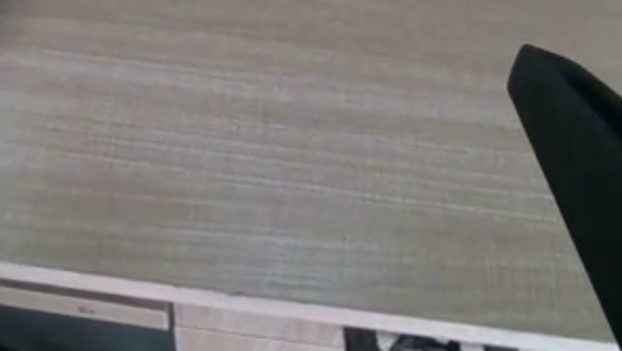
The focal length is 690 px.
The z-distance from the camera to the surface at (307,316) is 15.4 inches.
Of the two, the surface at (595,328) and the surface at (583,30), the farther is the surface at (583,30).
The surface at (526,177) has a depth from the camera of 16.9 inches.
Seen from the camera, the surface at (87,148) lies at a depth of 15.3 inches.
Along the camera's viewing axis, the surface at (286,181) is 15.8 inches out.
